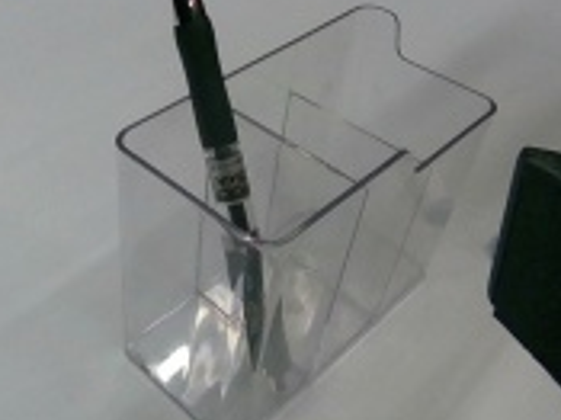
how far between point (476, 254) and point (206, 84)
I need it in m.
0.194m

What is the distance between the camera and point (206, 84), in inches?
6.8in

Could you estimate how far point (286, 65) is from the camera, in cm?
24.7cm

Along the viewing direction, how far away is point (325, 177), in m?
0.222m

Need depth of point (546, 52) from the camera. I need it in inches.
18.4in

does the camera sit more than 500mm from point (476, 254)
no

